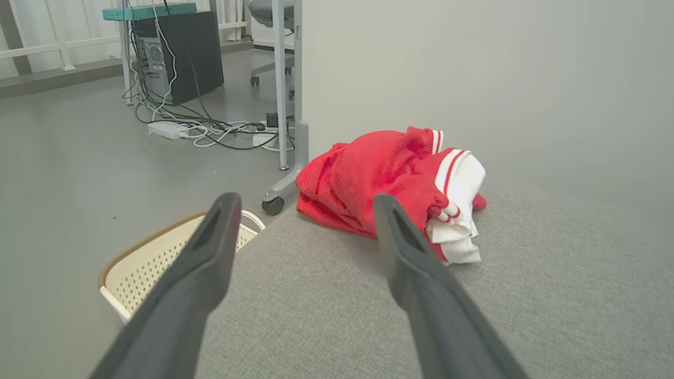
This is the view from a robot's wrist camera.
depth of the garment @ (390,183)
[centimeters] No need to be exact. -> Approx. 32 centimeters
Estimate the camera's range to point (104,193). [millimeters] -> Approx. 1086 millimeters
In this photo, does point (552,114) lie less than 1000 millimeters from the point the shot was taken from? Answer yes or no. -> Yes
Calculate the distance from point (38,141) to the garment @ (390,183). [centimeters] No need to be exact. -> Approx. 177 centimeters
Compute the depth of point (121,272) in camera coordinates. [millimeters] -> Approx. 642 millimeters
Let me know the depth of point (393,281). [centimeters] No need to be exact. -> Approx. 8 centimeters
